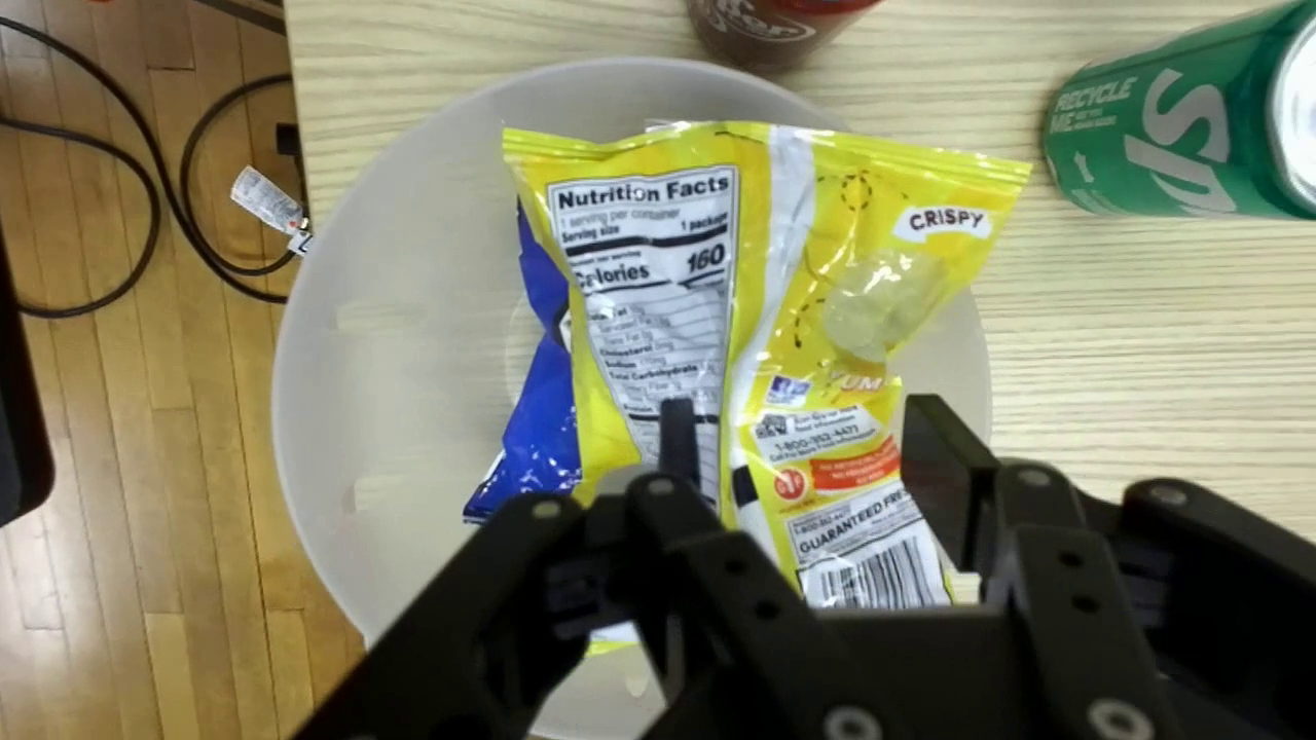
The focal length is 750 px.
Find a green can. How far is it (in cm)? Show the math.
Position in the image: (1161, 134)
Edge pixels: (1177, 38), (1177, 216)
Apparent size = 216 - 38 = 178 px
Actual size ~ 5.2 cm
Depth = focal length * actual size / apparent size = 750 * 5.2 / 178 = 21.9 cm
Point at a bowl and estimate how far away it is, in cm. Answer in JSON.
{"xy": [390, 390], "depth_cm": 24.4}
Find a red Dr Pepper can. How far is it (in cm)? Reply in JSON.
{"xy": [777, 31], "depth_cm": 22.4}
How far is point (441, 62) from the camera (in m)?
0.268
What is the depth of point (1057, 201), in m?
0.284
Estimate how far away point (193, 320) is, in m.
1.061
